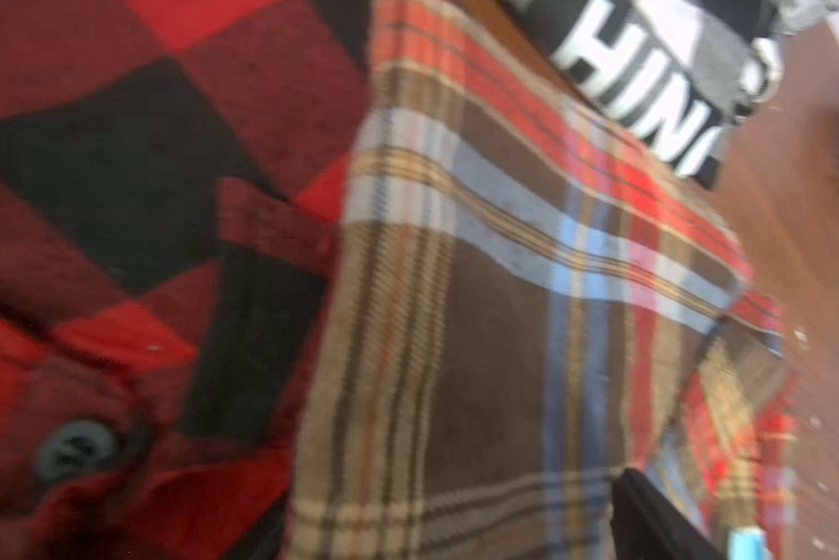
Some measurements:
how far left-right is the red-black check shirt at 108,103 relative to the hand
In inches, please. left 2.8 inches
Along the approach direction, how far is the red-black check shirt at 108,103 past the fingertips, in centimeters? 1.6 centimeters
